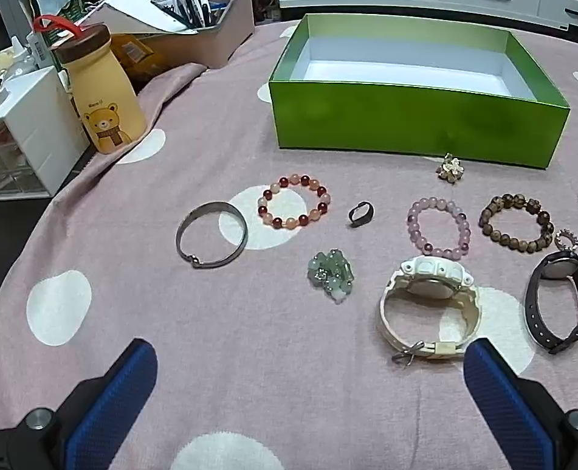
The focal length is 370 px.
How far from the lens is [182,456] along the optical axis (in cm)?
18.6

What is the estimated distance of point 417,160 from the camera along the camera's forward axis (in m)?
0.327

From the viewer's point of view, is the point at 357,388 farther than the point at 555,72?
No

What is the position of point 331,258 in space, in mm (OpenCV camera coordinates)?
(29, 16, 255)

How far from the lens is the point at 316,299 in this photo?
0.813 ft

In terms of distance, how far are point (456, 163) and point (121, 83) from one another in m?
0.351

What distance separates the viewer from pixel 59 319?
0.830 ft

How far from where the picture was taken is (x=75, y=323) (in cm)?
25.0

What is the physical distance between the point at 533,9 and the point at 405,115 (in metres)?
2.027

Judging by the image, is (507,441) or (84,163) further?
(84,163)

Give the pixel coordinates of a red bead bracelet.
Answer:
(294,209)

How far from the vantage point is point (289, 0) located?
5.445 feet

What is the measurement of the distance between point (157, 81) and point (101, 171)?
171 millimetres

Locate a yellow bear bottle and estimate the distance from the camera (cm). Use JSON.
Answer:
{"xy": [104, 96], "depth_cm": 34.4}

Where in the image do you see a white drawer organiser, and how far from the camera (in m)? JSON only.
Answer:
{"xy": [11, 141], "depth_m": 0.297}

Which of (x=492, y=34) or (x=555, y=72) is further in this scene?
(x=555, y=72)

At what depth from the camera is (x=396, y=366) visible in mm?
210

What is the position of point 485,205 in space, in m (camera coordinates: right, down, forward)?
(0.165, -0.025, 0.284)

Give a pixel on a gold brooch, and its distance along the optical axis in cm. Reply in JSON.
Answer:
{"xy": [450, 168], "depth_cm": 29.8}

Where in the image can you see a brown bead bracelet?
(517,218)

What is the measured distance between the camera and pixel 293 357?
0.223m

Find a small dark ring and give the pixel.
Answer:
(361, 214)

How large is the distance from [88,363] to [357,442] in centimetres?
18.8
